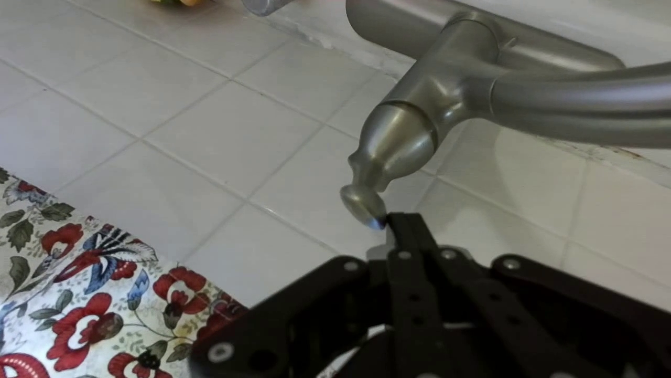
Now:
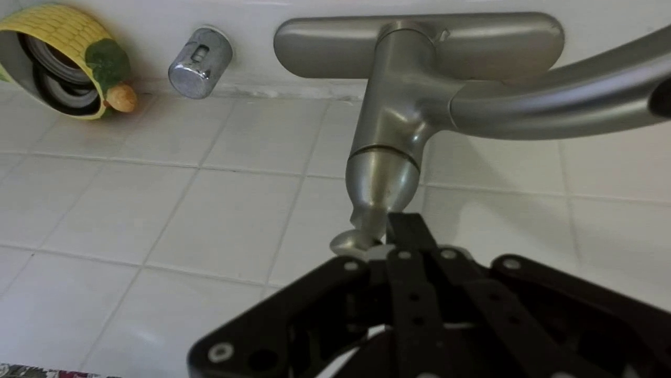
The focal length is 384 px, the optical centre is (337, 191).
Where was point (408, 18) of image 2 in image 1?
[485, 13]
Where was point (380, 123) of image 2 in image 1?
[419, 86]
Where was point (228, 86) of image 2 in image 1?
[289, 22]
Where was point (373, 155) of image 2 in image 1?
[399, 112]
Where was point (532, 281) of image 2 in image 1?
on the gripper
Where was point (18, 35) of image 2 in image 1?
out of view
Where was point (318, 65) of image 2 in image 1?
[380, 30]
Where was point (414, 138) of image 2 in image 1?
[446, 114]
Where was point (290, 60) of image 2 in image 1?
[356, 15]
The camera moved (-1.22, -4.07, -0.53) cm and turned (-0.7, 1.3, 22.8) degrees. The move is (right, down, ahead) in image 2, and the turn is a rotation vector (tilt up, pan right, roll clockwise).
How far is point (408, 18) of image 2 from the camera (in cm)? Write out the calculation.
In image 1: (485, 13)
Lens distortion: small
Without the rotation = (485, 13) rotated by (0.7, -1.3, -22.8) degrees = (395, -33)
Parallax in y = -33 - 18 = -51 px
Pixels from centre = -33 - 191 = -224 px
Depth = (focal length * move down - pixels from centre * move ahead) / parallax = (384 * (-4.07) - (-224) * (-0.53)) / (-51) = (-1562.88 - 118.72) / (-51) = -1681.6 / (-51) = 33.0 cm
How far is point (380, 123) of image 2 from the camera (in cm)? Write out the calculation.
In image 1: (419, 86)
Lens distortion: small
Without the rotation = (419, 86) rotated by (0.7, -1.3, -22.8) degrees = (363, 59)
Parallax in y = 59 - 123 = -64 px
Pixels from centre = 59 - 191 = -132 px
Depth = (focal length * move down - pixels from centre * move ahead) / parallax = (384 * (-4.07) - (-132) * (-0.53)) / (-64) = (-1562.88 - 69.96) / (-64) = -1632.84 / (-64) = 25.5 cm
